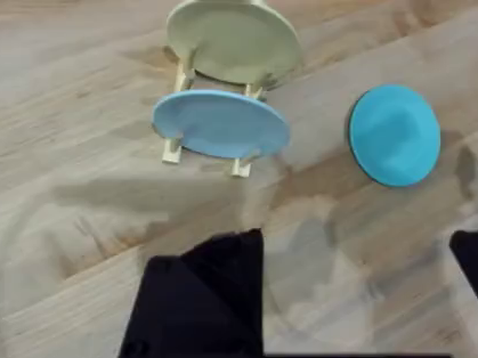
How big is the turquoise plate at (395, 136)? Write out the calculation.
Physical size ≈ 11.4 cm
Edges: (394, 84), (394, 186)
Size in the image = 186 - 84 = 102 px
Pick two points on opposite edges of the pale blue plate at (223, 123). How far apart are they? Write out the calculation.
Physical size ≈ 11.0 cm
Edges: (153, 115), (289, 133)
Size in the image = √((289 - 153)² + (133 - 115)²) = 137 px
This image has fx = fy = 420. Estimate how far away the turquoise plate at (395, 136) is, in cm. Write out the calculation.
Distance from the camera = focal length × physical size / size in the image = 420 × 11.4 / 102 = 46.9 cm
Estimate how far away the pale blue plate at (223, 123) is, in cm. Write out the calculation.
Distance from the camera = focal length × physical size / size in the image = 420 × 11.0 / 137 = 33.7 cm
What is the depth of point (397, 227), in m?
0.464
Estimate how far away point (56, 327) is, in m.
0.362
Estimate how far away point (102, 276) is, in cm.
37.5
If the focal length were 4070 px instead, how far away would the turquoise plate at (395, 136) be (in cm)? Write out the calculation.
Distance from the camera = focal length × physical size / size in the image = 4070 × 11.4 / 102 = 454.9 cm
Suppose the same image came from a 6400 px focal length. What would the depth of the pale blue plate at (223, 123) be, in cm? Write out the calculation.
Distance from the camera = focal length × physical size / size in the image = 6400 × 11.0 / 137 = 513.9 cm
